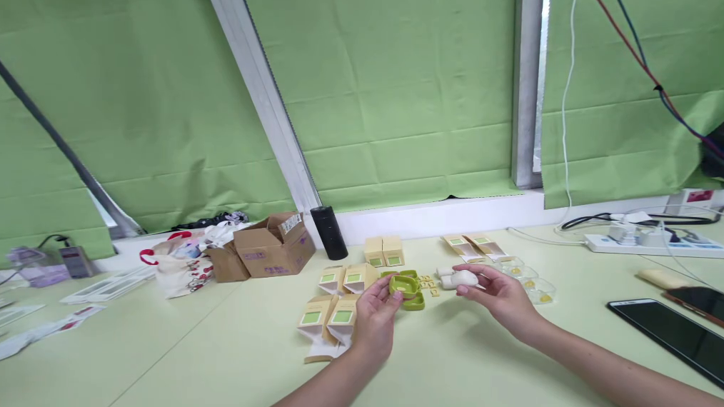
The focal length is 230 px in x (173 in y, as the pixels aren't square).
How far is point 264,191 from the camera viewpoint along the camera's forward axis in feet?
2.934

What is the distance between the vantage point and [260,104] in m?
0.719

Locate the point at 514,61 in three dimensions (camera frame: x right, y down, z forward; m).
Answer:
(0.422, -0.519, 0.615)

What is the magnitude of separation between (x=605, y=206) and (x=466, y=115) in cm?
59.3

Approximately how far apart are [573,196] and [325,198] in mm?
829

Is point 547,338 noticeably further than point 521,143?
No

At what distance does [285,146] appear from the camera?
2.502 feet

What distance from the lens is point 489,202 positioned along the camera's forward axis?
748 millimetres

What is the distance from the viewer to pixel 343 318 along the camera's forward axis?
0.402m

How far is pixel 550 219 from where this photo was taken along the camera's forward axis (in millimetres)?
716

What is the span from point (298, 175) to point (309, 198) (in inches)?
4.51

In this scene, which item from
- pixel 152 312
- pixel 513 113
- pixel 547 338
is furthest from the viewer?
pixel 513 113

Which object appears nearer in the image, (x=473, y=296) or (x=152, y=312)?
(x=473, y=296)

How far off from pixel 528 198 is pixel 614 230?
0.240 metres

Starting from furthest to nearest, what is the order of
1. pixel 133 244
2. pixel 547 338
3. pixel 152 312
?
pixel 133 244
pixel 152 312
pixel 547 338

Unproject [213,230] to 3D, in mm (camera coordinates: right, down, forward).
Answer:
(-464, 113, 746)

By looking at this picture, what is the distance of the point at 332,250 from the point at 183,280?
43.7 centimetres

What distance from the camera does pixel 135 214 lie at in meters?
1.024

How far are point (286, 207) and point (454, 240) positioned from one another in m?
0.627

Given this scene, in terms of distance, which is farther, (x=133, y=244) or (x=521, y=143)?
(x=133, y=244)

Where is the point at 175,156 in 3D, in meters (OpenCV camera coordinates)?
(-0.640, -0.212, 0.840)

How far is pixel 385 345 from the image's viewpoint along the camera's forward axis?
30.8 cm

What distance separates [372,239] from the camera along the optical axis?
0.696 meters
